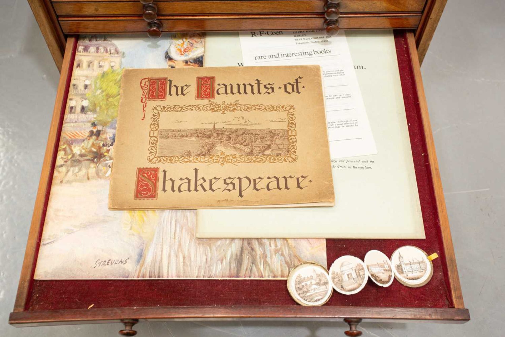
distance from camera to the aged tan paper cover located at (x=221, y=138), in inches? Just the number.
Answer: 27.3
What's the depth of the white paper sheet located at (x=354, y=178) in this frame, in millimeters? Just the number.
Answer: 691
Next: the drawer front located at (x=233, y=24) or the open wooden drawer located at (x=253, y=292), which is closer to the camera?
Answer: open wooden drawer
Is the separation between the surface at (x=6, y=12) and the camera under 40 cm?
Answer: no
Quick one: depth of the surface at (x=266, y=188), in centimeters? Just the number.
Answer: 67.4
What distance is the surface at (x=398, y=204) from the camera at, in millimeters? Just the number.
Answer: 680
